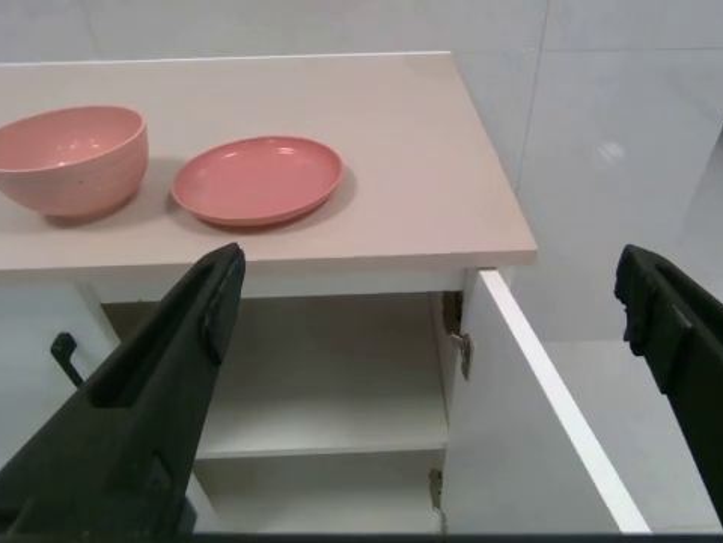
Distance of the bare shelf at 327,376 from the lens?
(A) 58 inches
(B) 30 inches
(B) 30 inches
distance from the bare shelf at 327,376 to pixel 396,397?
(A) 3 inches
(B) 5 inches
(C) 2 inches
(B) 5 inches
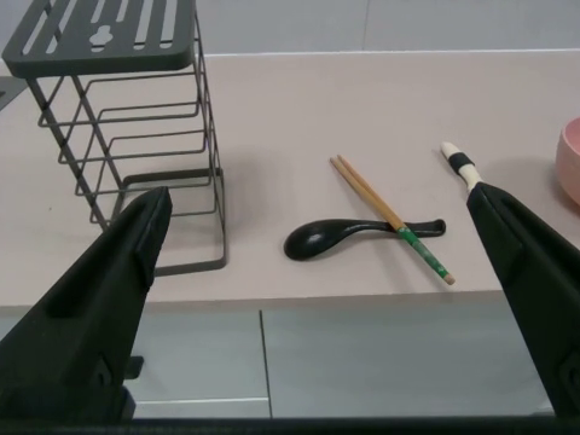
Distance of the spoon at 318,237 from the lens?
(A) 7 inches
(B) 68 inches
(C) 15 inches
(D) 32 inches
(C) 15 inches
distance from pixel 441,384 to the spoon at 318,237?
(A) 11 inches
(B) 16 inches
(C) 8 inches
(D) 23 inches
(A) 11 inches
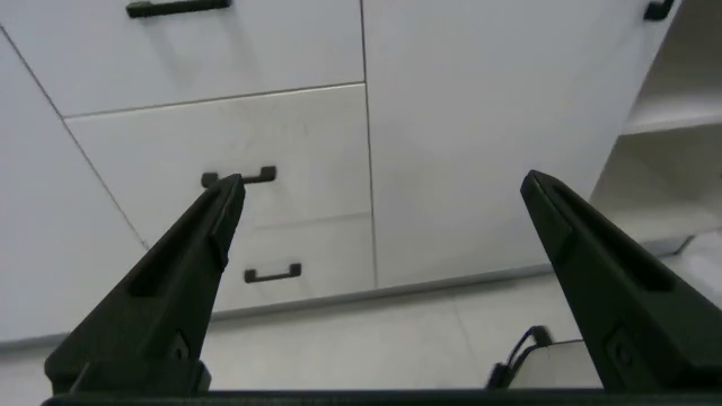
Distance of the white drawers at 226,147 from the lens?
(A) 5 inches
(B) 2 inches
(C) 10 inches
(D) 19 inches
(D) 19 inches
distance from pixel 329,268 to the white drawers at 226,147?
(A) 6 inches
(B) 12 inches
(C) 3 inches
(B) 12 inches
